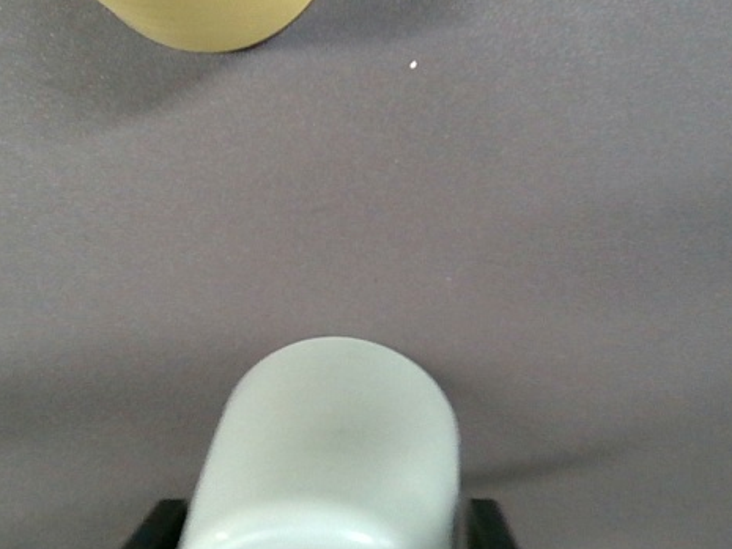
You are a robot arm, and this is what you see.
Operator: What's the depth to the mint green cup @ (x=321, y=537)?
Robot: 10.9 centimetres
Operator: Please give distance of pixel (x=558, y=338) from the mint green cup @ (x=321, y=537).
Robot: 10.7 centimetres
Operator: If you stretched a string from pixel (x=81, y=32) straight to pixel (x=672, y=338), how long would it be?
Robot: 19.6 centimetres
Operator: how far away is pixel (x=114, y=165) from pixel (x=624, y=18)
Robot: 15.0 centimetres
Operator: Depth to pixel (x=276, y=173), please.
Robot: 18.0 centimetres
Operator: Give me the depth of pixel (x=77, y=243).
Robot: 18.3 centimetres
